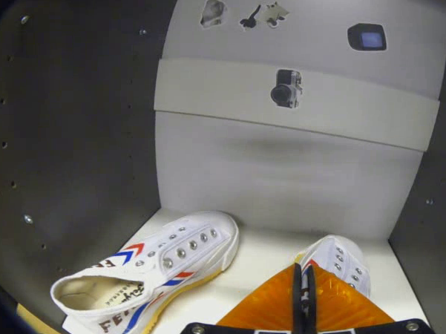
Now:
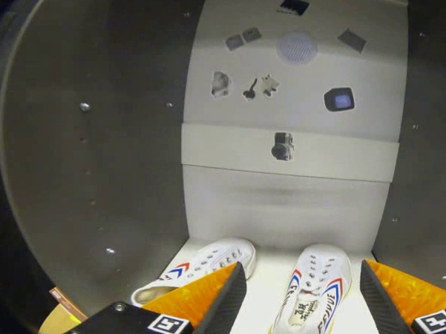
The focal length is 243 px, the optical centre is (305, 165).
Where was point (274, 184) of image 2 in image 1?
[272, 140]
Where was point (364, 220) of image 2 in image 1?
[384, 199]
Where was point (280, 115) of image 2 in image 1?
[287, 49]
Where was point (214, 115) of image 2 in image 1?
[200, 48]
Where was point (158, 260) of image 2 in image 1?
[112, 238]
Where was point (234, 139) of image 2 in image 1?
[222, 78]
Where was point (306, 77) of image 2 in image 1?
[324, 8]
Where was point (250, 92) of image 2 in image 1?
[250, 20]
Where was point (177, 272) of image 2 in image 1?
[125, 256]
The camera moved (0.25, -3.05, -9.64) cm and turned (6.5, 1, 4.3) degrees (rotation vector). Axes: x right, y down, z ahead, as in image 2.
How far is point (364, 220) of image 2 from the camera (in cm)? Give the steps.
Match in image 1: (384, 199)
Lens distortion: too large to triangulate
Estimated depth: about 39.3 cm
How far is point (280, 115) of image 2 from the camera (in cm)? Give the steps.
Match in image 1: (287, 49)
Lens distortion: too large to triangulate
Estimated depth: about 35.0 cm
